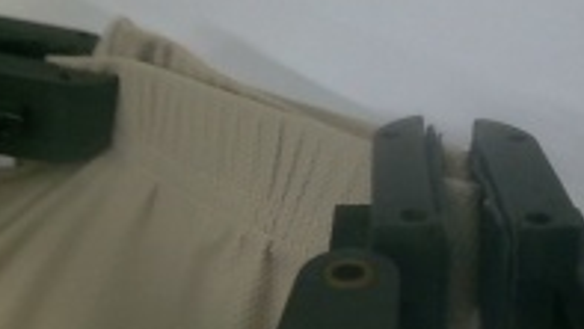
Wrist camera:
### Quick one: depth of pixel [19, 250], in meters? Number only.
0.159

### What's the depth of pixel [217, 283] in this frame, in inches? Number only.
4.9

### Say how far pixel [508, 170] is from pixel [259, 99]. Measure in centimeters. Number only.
7.2

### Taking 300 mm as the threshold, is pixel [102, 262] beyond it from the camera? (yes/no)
No.

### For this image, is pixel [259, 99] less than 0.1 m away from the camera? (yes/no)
No.

